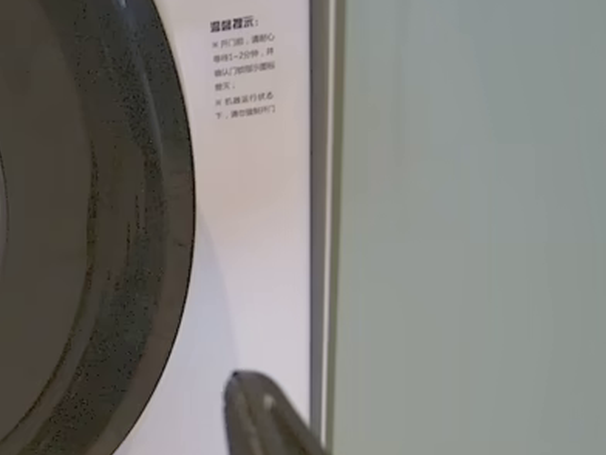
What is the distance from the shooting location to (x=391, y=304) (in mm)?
446

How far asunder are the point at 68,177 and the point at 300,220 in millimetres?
127

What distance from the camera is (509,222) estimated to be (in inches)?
17.25

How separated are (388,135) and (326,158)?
3.1 centimetres

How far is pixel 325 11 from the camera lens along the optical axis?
0.376m

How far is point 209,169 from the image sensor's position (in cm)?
39.6

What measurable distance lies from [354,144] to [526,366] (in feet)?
0.564

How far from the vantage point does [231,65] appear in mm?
377

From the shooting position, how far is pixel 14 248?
370 mm

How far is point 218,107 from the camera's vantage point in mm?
384

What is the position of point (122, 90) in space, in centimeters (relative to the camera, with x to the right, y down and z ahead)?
(-7.8, -6.1, 33.3)

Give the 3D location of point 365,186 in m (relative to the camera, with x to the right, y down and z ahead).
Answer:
(0.029, -0.020, 0.416)

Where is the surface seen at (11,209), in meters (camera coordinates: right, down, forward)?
(-0.144, -0.010, 0.364)

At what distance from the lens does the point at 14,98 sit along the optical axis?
1.114 ft

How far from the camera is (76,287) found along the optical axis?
1.224 feet

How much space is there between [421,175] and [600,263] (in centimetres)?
11.3
